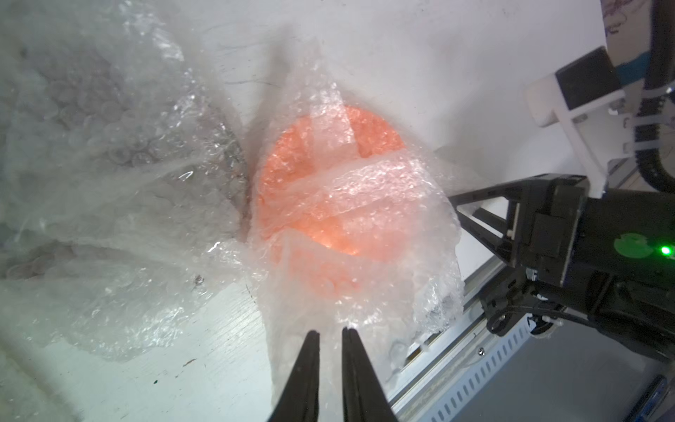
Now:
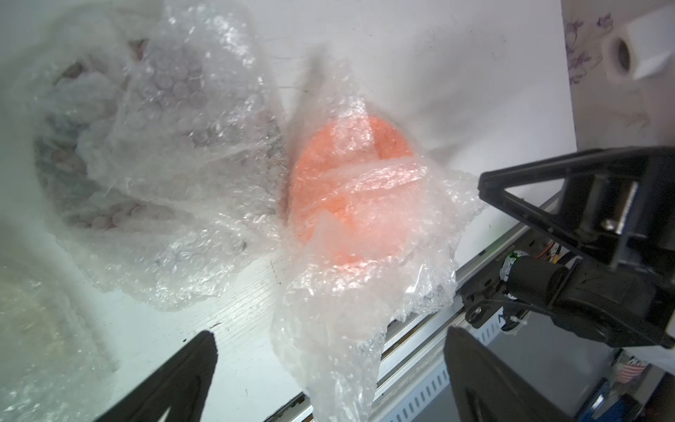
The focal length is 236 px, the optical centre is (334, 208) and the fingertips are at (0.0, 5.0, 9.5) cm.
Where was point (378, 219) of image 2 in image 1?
[361, 229]
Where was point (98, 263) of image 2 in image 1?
[25, 317]
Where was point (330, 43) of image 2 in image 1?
[295, 22]
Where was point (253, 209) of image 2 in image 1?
[204, 236]
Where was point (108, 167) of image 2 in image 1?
[9, 206]
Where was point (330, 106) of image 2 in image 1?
[298, 102]
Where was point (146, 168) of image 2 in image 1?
[59, 202]
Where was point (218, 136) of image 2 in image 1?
[146, 152]
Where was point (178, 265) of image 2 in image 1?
[110, 315]
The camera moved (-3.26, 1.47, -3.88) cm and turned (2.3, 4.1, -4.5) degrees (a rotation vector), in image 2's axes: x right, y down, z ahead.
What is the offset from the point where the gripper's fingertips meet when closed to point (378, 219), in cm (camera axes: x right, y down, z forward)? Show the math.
In image 1: (361, 229)
Lens distortion: small
Corrected for the turn = (361, 229) rotated by (-2.3, -4.1, 4.5) degrees = (342, 240)
Parallax in x = 342 - 378 = -36 px
Pixels from centre = 342 - 334 = 8 px
Depth = (focal length · move right - pixels from centre · move ahead) / parallax = (236 · (-3.26) - 8 · (-3.88)) / (-36) = (-769.36 - (-31.04)) / (-36) = -738.32 / (-36) = 20.5 cm
Right of the camera = (x - centre x) · depth / focal length = (378 - 334) · 20.5 / 236 = 3.8 cm
Down from the camera = (y - centre y) · depth / focal length = (219 - 208) · 20.5 / 236 = 1.0 cm
Offset = (right, down, depth) - fingertips = (3.8, 1.0, 20.5) - (0.0, 5.0, 9.5) = (3.8, -4.0, 11.0) cm
Between the fingers? no
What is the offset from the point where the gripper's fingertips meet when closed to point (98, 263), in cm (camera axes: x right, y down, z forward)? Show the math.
In image 1: (25, 317)
Lens distortion: small
Corrected for the turn = (25, 317) rotated by (-2.3, -4.1, 4.5) degrees = (-42, 313)
Parallax in x = -42 - 98 = -140 px
Pixels from centre = -42 - 334 = -376 px
Depth = (focal length · move right - pixels from centre · move ahead) / parallax = (236 · (-3.26) - (-376) · (-3.88)) / (-140) = (-769.36 - 1458.88) / (-140) = -2228.24 / (-140) = 15.9 cm
Right of the camera ≈ -15.9 cm
Down from the camera ≈ 3.5 cm
Offset = (right, down, depth) - fingertips = (-15.9, 3.5, 15.9) - (0.0, 5.0, 9.5) = (-15.9, -1.5, 6.4) cm
Between the fingers? no
